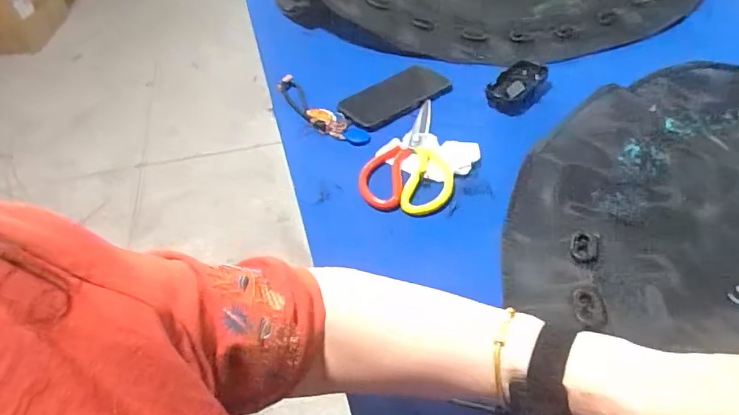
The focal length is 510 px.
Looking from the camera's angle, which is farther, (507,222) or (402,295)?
(507,222)

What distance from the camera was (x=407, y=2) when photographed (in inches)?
35.51

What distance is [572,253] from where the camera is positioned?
1.747ft

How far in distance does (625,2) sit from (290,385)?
906 mm

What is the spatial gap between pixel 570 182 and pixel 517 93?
17.5 centimetres

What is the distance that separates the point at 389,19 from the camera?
0.882 m

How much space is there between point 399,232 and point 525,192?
15.3 cm

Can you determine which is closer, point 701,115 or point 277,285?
point 277,285

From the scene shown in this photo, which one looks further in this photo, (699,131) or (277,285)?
(699,131)

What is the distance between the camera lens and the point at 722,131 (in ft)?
2.138

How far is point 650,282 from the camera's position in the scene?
1.653 feet

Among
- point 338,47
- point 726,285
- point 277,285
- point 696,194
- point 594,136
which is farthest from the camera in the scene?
point 338,47

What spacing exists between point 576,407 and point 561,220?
296 millimetres

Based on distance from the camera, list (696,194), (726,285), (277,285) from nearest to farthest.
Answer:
(277,285), (726,285), (696,194)

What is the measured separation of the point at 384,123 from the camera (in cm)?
71.2

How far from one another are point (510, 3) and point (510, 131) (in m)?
0.363

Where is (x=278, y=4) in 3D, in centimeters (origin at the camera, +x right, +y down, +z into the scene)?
(-17.1, -38.2, 96.8)

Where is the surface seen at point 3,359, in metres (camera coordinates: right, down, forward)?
(-0.152, 0.063, 0.215)

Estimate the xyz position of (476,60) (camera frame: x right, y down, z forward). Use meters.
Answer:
(0.174, -0.238, 0.833)

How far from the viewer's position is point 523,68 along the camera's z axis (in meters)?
0.760

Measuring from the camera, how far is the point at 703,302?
19.15 inches

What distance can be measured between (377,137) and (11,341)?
52.8 cm

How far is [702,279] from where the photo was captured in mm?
504
